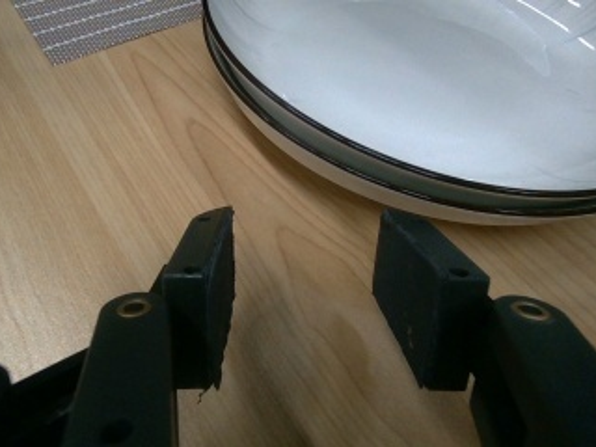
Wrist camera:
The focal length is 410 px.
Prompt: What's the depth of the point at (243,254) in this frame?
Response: Roughly 12.8 centimetres

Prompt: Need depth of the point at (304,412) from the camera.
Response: Roughly 10.6 centimetres

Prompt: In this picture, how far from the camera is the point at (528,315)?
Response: Roughly 6.7 centimetres

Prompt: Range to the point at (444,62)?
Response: Roughly 17.8 centimetres

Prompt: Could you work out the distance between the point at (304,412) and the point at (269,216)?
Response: Roughly 6.1 centimetres

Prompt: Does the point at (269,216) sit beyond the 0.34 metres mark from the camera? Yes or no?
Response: No

